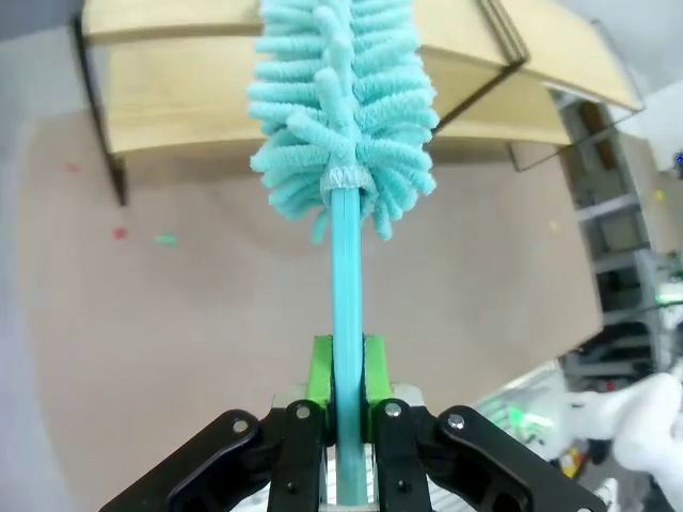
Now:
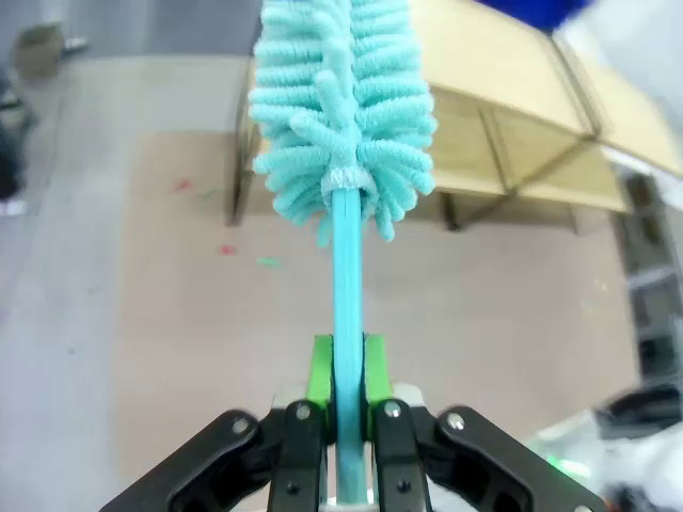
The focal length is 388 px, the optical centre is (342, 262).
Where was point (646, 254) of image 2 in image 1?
[600, 180]
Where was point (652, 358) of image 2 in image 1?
[616, 290]
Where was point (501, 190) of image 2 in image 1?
hidden
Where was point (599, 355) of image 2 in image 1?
[551, 300]
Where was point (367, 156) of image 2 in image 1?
moved
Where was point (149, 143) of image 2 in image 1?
[38, 129]
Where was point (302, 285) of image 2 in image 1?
[205, 259]
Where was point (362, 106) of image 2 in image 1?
moved
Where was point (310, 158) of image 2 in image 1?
moved
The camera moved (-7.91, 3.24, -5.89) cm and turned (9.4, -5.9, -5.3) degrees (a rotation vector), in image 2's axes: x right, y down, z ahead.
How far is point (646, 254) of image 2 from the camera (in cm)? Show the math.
Same point in image 1: (600, 180)
Lens distortion: too large to triangulate
Depth by eye ≈ 249.5 cm
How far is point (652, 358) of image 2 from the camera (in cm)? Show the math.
Same point in image 1: (616, 290)
Lens distortion: too large to triangulate
Depth by eye ≈ 182.6 cm
